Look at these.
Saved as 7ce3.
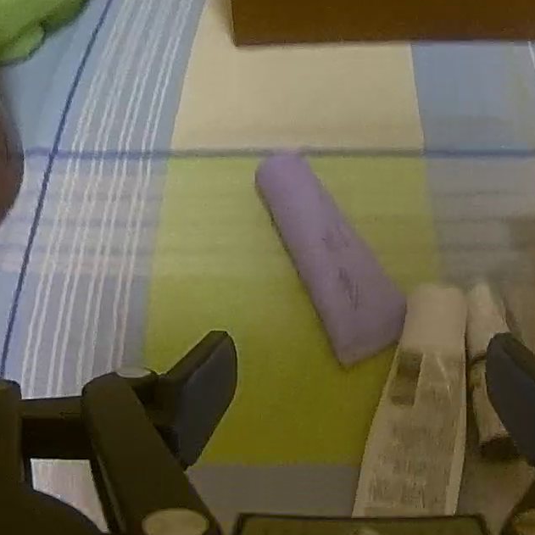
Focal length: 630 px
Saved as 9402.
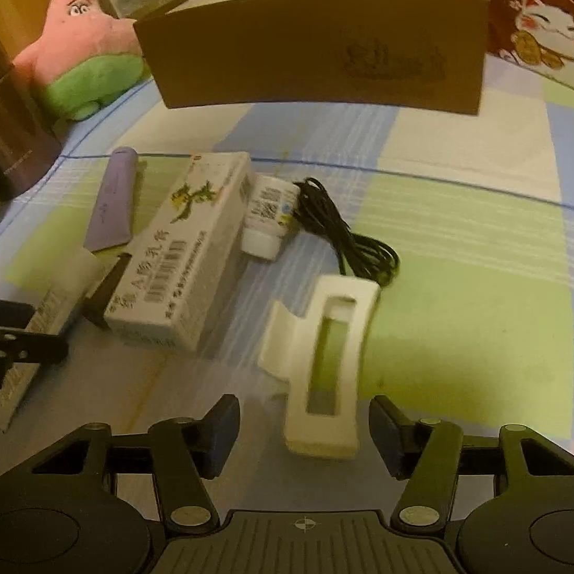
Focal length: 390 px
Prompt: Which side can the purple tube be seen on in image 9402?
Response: left

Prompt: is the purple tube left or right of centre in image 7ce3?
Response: right

